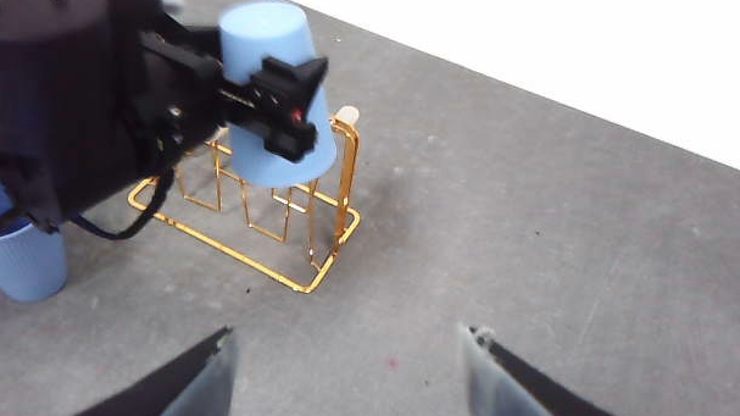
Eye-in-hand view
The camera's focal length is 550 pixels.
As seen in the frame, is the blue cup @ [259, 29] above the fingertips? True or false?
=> true
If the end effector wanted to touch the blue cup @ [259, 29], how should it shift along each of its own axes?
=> left: 54 millimetres / up: 68 millimetres / forward: 203 millimetres
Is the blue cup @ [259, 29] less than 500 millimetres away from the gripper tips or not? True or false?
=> true
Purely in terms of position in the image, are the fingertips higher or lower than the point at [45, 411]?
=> higher
